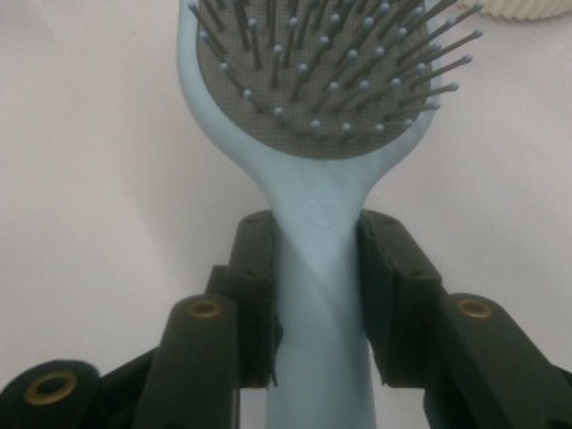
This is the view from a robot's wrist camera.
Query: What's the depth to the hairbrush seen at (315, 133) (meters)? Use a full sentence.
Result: The camera is separated from the hairbrush seen at (315, 133) by 0.104 meters.
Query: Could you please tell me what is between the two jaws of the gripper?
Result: The handle of a light blue hairbrush is between the jaws.
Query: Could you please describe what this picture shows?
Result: A light blue hairbrush with ball-tipped bristles is positioned between the two black jaws of a gripper, above a plain whitish surface.
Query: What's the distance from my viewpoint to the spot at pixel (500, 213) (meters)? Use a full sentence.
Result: The distance from the camera to the spot at pixel (500, 213) is 0.183 meters.
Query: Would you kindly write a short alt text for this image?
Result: A pale blue hairbrush between black gripper jaws against a whitish background.
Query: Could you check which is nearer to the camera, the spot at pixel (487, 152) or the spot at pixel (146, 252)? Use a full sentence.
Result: Between the spot at pixel (487, 152) and the spot at pixel (146, 252), the one more in the foreground is the spot at pixel (146, 252).
